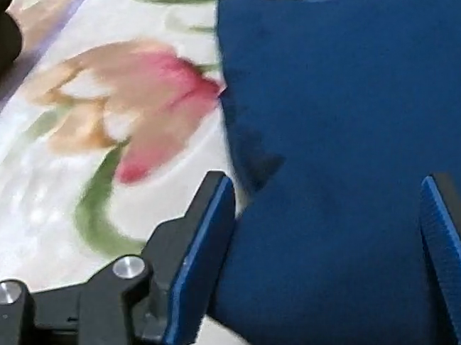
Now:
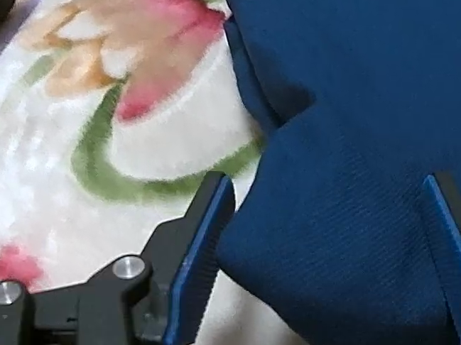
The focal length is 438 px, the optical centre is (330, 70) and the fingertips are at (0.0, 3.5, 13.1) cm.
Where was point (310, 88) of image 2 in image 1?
[298, 158]
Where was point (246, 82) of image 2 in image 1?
[237, 154]
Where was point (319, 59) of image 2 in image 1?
[307, 132]
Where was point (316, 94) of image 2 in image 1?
[303, 163]
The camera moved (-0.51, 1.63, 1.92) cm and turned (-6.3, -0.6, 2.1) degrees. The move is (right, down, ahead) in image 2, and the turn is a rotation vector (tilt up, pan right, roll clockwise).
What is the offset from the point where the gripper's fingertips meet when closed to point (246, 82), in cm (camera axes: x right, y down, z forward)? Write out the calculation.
Same point in image 1: (237, 154)
Lens distortion: too large to triangulate
Estimated depth ~ 21.0 cm
Right of the camera = (x - centre x) * depth / focal length = (246 - 330) * 21.0 / 438 = -4.0 cm
Down from the camera = (y - centre y) * depth / focal length = (82 - 70) * 21.0 / 438 = 0.6 cm
Offset = (right, down, depth) - fingertips = (-4.0, 0.6, 21.0) - (0.0, 3.5, 13.1) = (-4.0, -2.9, 7.9) cm
Would the fingertips close on that exact spot? no
